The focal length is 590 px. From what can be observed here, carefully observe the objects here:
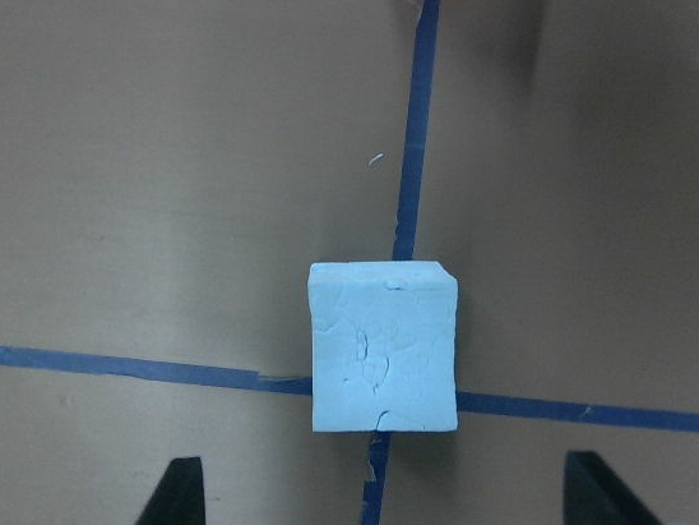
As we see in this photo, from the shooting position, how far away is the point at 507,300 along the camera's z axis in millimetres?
289

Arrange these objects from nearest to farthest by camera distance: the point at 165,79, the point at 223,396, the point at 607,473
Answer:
the point at 607,473, the point at 165,79, the point at 223,396

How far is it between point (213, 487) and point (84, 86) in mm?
205

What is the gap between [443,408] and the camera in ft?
0.763

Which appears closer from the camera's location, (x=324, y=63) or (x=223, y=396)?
(x=324, y=63)

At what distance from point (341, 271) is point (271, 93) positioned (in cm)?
9.1

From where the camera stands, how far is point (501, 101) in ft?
0.906

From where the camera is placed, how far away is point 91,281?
0.283 metres

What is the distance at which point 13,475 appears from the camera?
0.295m

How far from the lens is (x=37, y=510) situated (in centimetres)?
29.8

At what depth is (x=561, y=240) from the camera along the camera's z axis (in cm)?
28.6

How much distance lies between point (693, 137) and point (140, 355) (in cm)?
28.4

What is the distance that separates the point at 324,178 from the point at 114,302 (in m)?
0.118

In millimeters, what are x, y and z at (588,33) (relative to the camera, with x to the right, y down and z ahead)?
(110, -105, 273)

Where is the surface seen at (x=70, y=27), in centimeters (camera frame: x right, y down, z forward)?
(-12.8, -10.8, 26.6)

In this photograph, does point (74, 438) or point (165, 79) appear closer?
point (165, 79)

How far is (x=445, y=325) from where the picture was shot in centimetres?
22.8

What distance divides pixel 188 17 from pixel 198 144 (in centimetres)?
5.8

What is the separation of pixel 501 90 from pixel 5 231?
0.244 meters

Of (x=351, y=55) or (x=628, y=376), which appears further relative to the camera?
(x=628, y=376)

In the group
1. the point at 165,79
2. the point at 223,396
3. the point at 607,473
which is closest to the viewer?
the point at 607,473

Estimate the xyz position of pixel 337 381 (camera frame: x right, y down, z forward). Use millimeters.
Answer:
(-5, 46, 230)

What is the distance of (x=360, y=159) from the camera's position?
0.278 meters
